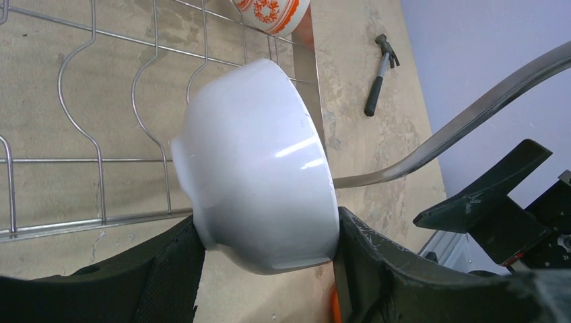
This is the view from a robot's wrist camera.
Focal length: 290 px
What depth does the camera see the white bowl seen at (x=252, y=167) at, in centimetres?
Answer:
10.2 cm
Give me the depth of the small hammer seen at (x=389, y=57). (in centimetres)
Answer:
52.9 cm
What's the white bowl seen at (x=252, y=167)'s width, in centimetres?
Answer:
5.5 cm
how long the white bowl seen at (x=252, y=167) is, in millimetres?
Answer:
85 mm
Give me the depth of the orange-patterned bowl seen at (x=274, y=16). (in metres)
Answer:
0.227 m
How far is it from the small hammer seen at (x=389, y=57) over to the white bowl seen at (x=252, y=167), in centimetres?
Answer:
51.0 cm
